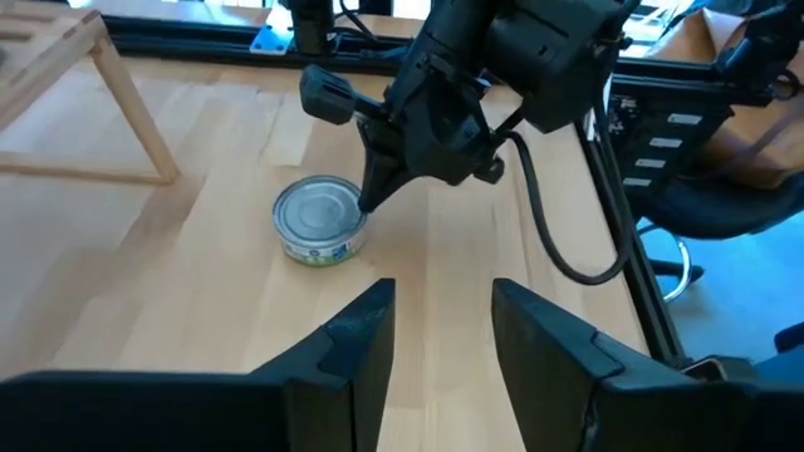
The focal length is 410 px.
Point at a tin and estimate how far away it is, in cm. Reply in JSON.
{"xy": [318, 216], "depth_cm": 36.3}
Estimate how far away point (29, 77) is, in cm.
25.3
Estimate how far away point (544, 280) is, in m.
0.371
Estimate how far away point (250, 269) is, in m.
0.361
